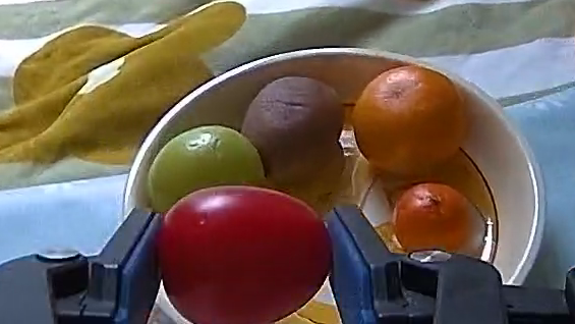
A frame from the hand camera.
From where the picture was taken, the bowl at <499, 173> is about 361 millimeters away.
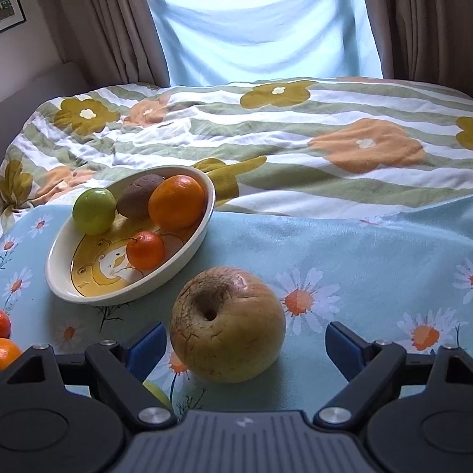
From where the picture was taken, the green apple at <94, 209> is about 305 millimeters away.
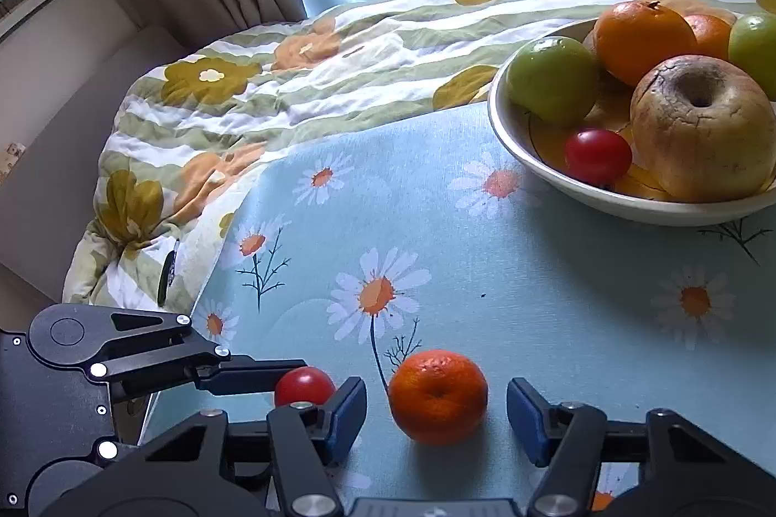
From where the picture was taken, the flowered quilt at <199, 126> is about 867 millimeters away.
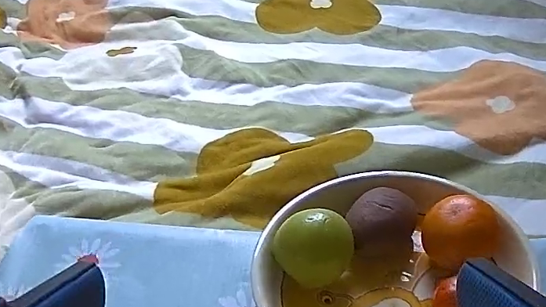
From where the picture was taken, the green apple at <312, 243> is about 382 millimeters away.
